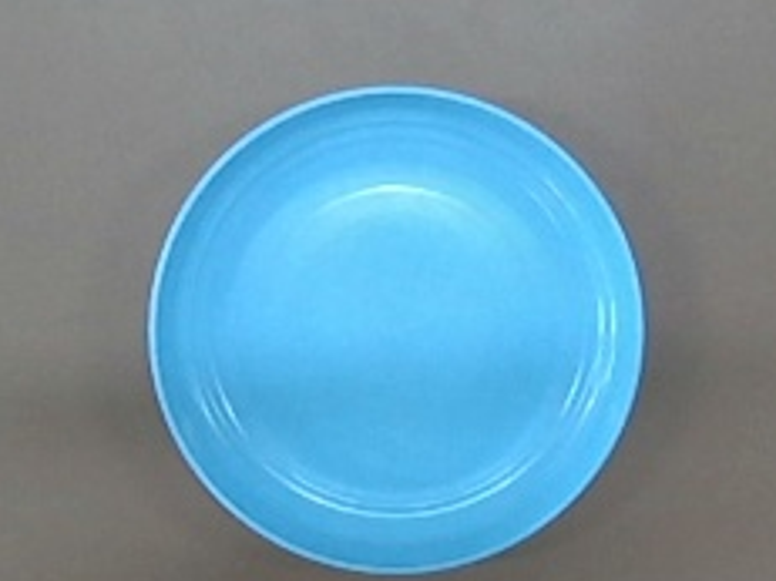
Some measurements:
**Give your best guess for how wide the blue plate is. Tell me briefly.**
Maybe 19.7 centimeters.

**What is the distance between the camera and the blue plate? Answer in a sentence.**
The blue plate sits about 53.5 centimeters away.

